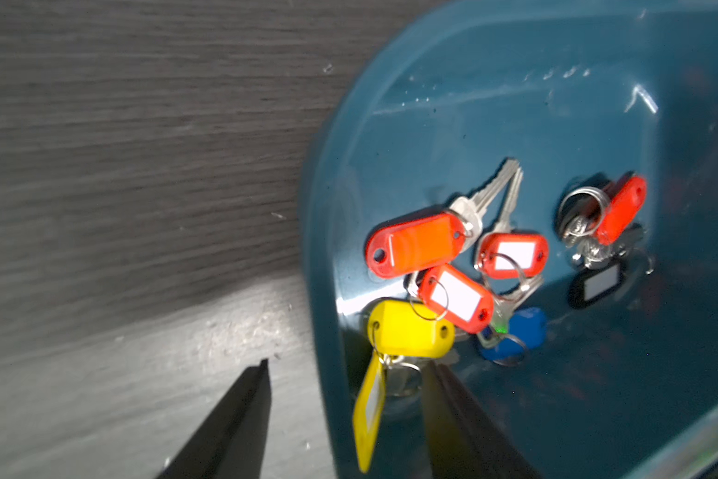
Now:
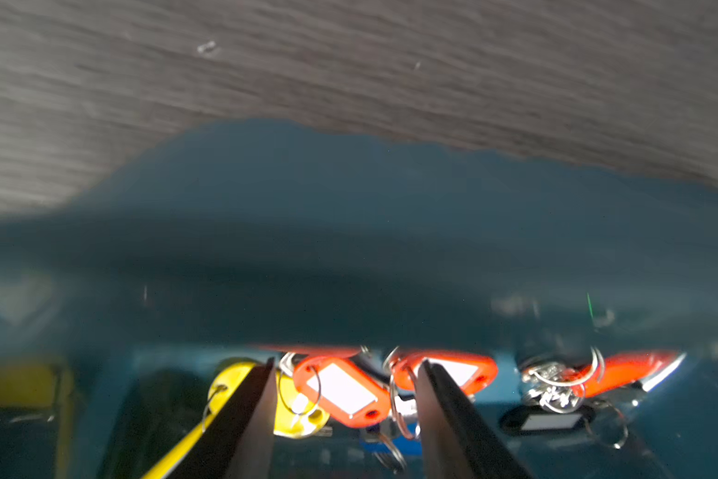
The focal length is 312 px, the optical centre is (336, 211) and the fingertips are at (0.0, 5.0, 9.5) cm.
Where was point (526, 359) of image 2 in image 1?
[560, 223]
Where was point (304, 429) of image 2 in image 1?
[441, 348]
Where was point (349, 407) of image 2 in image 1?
[465, 314]
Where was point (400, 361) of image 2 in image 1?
[486, 252]
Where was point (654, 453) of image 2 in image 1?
[681, 266]
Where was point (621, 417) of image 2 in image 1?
[641, 251]
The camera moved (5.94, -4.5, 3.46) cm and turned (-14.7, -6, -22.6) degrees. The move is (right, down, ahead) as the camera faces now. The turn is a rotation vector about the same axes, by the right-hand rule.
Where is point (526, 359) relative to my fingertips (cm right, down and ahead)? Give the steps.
Match in image 1: (560, 223)
Lens distortion: small
Corrected for the turn = (560, 223) rotated by (14.7, 6, 22.6) degrees = (601, 241)
Shift in y = 241 − 359 = -118 px
Pixels from centre = 241 − 211 = 30 px
Depth = (focal length × move down − pixels from centre × move ahead) / shift = (312 × (-4.5) − 30 × 3.46) / (-118) = (-1404 − 103.8) / (-118) = -1507.8 / (-118) = 12.8 cm
Right of the camera ≈ 7.8 cm
Down from the camera ≈ 5.7 cm
Offset = (right, down, depth) − fingertips = (7.8, 5.7, 12.8) − (0.0, 5.0, 9.5) = (7.8, 0.7, 3.3) cm
Would closing now pinch that exact spot? no
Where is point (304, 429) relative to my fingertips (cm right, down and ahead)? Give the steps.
Match in image 1: (441, 348)
Lens distortion: small
Corrected for the turn = (441, 348) rotated by (14.7, 6, 22.6) degrees = (424, 298)
Shift in y = 298 − 429 = -131 px
Pixels from centre = 298 − 211 = 87 px
Depth = (focal length × move down − pixels from centre × move ahead) / shift = (312 × (-4.5) − 87 × 3.46) / (-131) = (-1404 − 301.02) / (-131) = -1705.02 / (-131) = 13.0 cm
Right of the camera ≈ -1.4 cm
Down from the camera ≈ 8.5 cm
Offset = (right, down, depth) − fingertips = (-1.4, 8.5, 13.0) − (0.0, 5.0, 9.5) = (-1.4, 3.5, 3.5) cm
Would closing now pinch that exact spot? no
